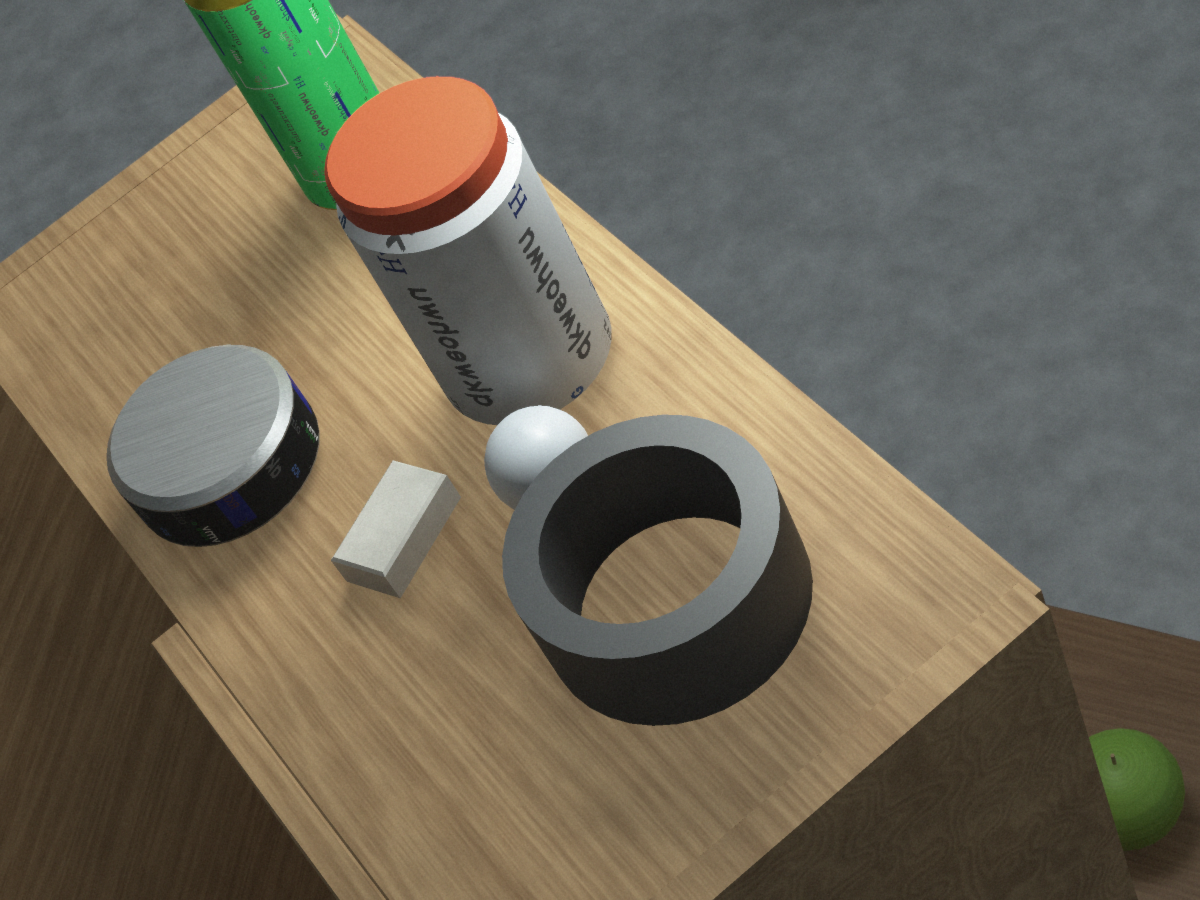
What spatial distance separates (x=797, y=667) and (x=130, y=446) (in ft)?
0.997

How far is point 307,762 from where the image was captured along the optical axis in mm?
828

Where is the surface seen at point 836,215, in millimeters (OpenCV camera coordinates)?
(327, -324, 3025)

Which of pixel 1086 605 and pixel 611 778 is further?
pixel 1086 605

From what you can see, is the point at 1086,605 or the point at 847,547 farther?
the point at 1086,605

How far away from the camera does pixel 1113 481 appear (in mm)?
2629

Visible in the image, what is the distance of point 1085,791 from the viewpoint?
860 mm

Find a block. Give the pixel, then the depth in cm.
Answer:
[396,529], 85.7 cm

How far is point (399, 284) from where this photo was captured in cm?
82.4

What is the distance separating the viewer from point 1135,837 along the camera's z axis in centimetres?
133.7

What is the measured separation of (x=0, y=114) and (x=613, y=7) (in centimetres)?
112.2

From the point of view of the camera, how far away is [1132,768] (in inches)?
52.52

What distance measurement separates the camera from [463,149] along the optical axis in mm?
798

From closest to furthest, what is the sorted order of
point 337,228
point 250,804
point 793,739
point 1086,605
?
1. point 793,739
2. point 337,228
3. point 250,804
4. point 1086,605

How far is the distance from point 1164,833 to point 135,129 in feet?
8.750

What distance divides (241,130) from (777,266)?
1989mm

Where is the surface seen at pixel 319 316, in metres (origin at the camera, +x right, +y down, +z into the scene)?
(-0.124, -0.059, 0.968)

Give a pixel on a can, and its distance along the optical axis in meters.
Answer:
(213, 445), 0.892 meters

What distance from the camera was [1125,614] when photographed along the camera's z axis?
2519mm
